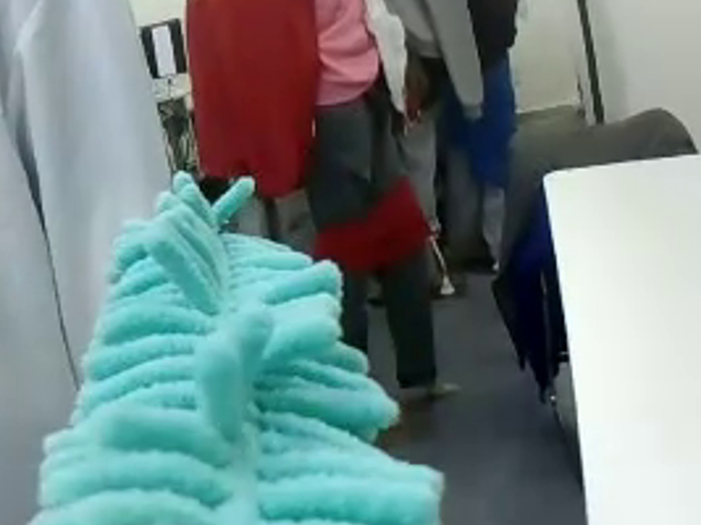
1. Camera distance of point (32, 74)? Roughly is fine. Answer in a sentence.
From the viewpoint of this photo, point (32, 74) is 2 feet away.
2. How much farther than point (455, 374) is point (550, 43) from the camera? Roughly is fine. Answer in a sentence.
In this image, point (550, 43) is behind point (455, 374) by roughly 9 feet.
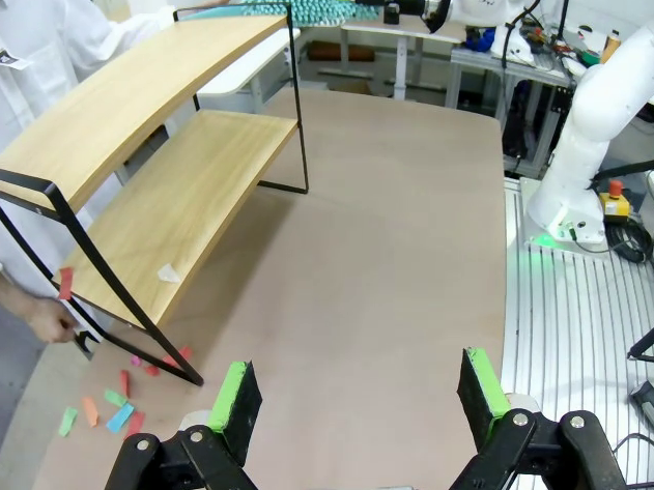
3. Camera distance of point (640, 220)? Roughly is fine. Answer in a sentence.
From the viewpoint of this photo, point (640, 220) is 3 feet away.
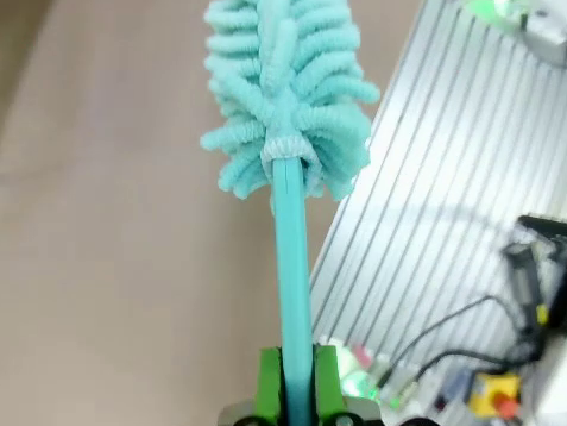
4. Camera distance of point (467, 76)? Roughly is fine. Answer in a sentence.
From the viewpoint of this photo, point (467, 76) is 2 feet away.
